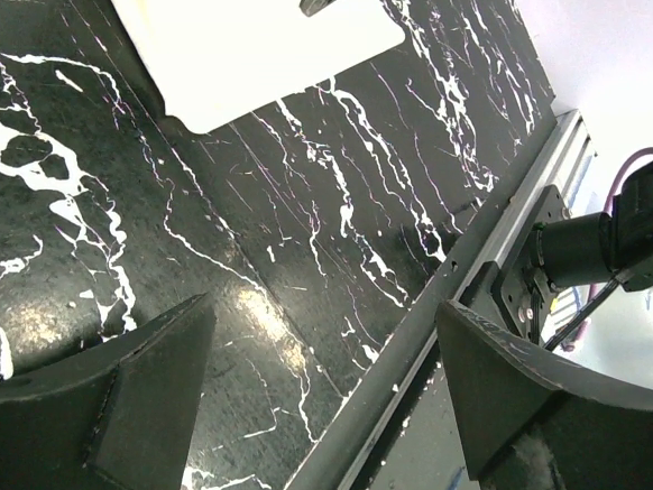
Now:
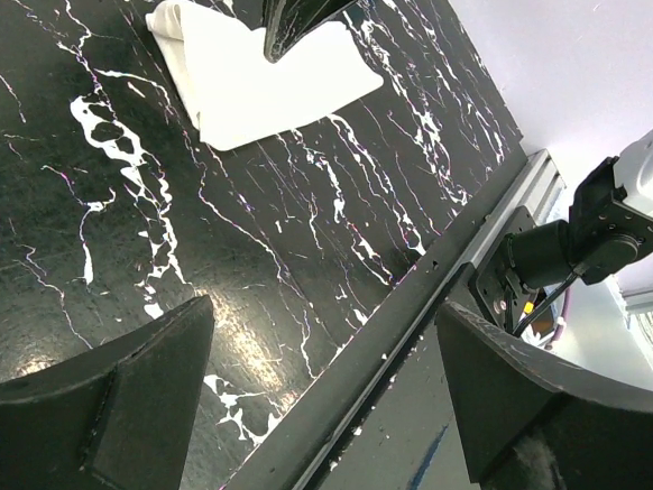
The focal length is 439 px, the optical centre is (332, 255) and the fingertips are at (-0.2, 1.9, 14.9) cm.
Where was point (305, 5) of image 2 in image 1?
out of view
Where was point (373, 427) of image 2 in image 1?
[382, 486]
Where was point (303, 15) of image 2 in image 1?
out of view
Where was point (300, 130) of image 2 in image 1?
[299, 117]
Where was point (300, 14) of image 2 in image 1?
out of view
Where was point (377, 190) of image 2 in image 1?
[392, 186]
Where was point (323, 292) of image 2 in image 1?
[326, 330]
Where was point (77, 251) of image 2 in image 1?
out of view
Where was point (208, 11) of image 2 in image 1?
out of view
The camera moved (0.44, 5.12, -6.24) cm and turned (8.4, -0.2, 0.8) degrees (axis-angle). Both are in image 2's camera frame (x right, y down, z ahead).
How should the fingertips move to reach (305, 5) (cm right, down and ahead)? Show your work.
Same point in image 1: out of view, so can't triangulate
Estimated depth ≈ 28.2 cm
Right of the camera ≈ -1.7 cm
Down from the camera ≈ -16.3 cm
From the fingertips = (right, down, depth) − fingertips = (-1.7, -16.3, 28.2) − (-0.2, 1.9, 14.9) = (-1.5, -18.2, 13.3) cm
Would the fingertips close on that exact spot? no
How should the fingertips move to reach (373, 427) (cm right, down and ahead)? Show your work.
Same point in image 1: (382, 486)
Lens distortion: small
Corrected for the turn = (382, 486) rotated by (-8.4, 0.2, -0.8) degrees = (392, 575)
Parallax in y = 575 − 427 = 148 px
Pixels from centre = 575 − 255 = 320 px
Depth = (focal length × move down − pixels from centre × move ahead) / parallax = (439 × 5.12 − 320 × (-6.24)) / 148 = (2247.68 − (-1996.8)) / 148 = 4244.48 / 148 = 28.7 cm
Right of the camera ≈ 2.7 cm
Down from the camera ≈ 11.4 cm
From the fingertips = (right, down, depth) − fingertips = (2.7, 11.4, 28.7) − (-0.2, 1.9, 14.9) = (2.9, 9.5, 13.8) cm
Would the fingertips close on that exact spot? no
